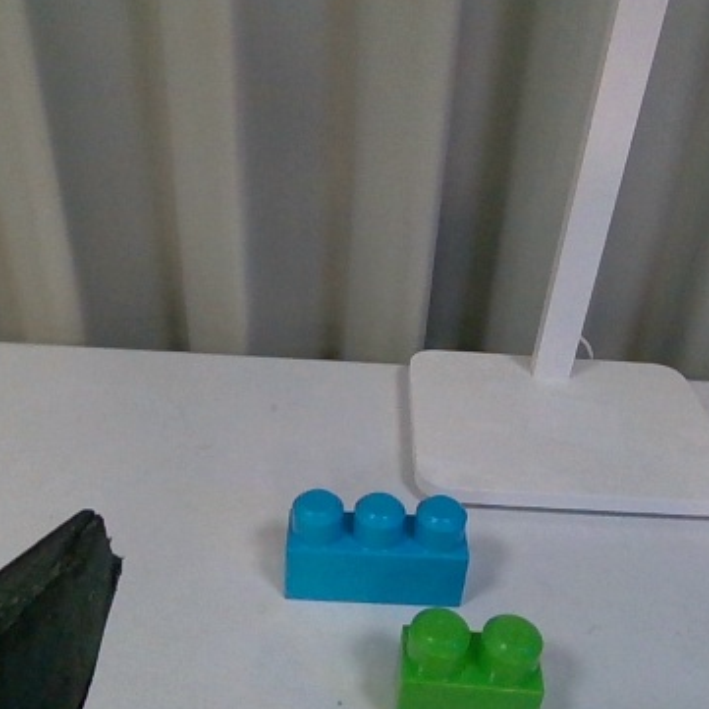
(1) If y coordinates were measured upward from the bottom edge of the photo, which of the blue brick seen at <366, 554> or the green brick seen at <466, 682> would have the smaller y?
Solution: The green brick
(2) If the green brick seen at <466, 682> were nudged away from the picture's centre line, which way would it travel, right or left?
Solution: Right
